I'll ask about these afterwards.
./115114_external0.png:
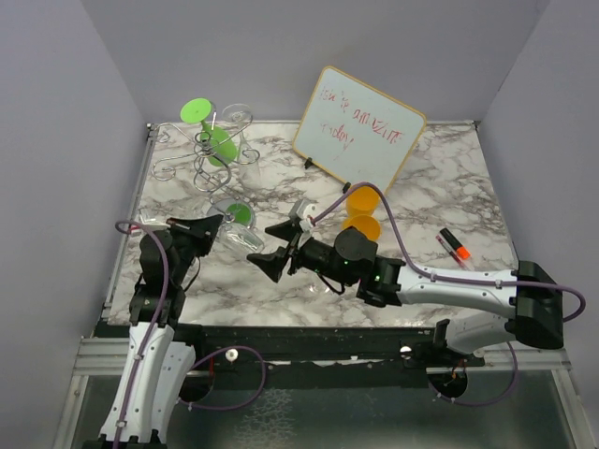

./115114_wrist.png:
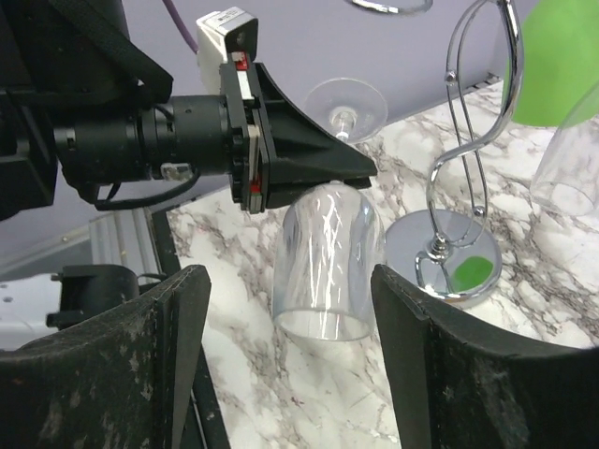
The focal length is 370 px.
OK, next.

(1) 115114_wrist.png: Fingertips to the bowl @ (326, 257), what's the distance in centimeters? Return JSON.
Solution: {"estimate_cm": 7.3}
